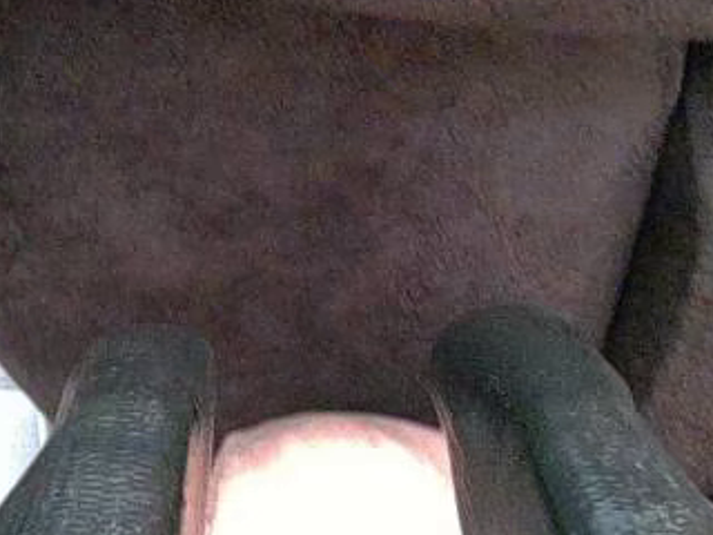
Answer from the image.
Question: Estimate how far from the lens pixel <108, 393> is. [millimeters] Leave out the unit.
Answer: 74

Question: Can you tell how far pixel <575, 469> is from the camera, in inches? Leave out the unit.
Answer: 2.6

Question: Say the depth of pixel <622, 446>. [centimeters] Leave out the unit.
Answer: 6.9

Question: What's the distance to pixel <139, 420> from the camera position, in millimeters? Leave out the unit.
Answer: 69

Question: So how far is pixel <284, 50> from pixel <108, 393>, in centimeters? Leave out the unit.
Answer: 12.1

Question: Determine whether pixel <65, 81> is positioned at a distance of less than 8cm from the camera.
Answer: Nope

